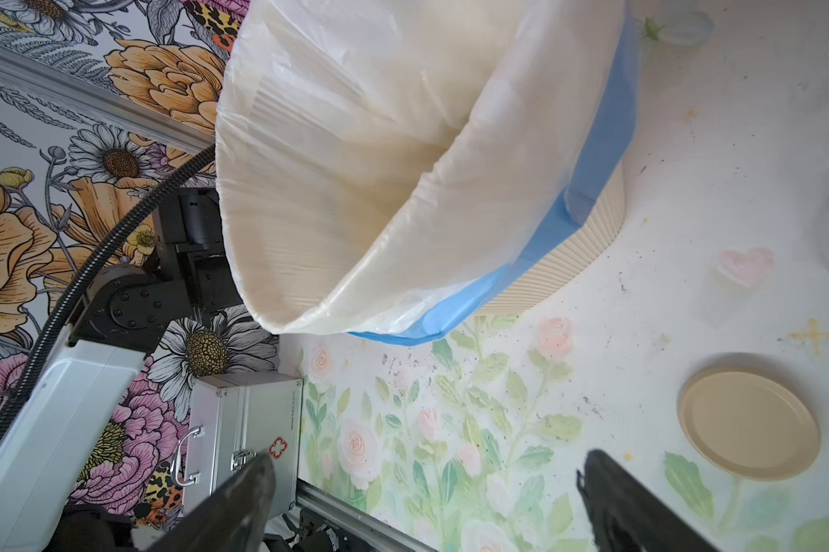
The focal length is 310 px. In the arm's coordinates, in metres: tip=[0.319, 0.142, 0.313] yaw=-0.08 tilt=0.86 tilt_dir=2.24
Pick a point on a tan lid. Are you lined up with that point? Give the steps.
Tan lid: pixel (749, 425)
Where the gripper would land if lowered straight down: (607, 369)
Gap right in the image: about 0.103 m
Gap up in the image: about -0.033 m
Image right, in the arm's axes = (cos(yaw), sin(yaw)) = (cos(-0.08), sin(-0.08)) = (0.997, -0.080)
Image up, in the arm's axes = (-sin(yaw), cos(yaw)) = (0.080, 0.997)
Move = gap right * image right + gap up * image up = 0.103 * (0.997, -0.080) + (-0.033) * (0.080, 0.997) = (0.100, -0.041) m
Goal = tip + move = (0.319, 0.142) + (0.100, -0.041) = (0.419, 0.101) m
Length of the move = sqrt(0.100^2 + (-0.041)^2) = 0.108 m
Lined up (within 0.02 m)? 0.108 >= 0.02, so no
